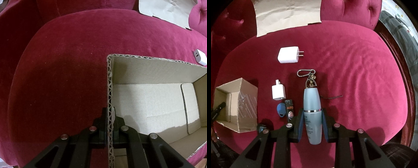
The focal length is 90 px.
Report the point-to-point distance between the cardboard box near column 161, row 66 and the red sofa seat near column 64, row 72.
0.155m.
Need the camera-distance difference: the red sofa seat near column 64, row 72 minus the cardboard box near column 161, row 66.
0.060m.
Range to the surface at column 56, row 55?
0.174m.
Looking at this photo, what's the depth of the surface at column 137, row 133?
0.070m.
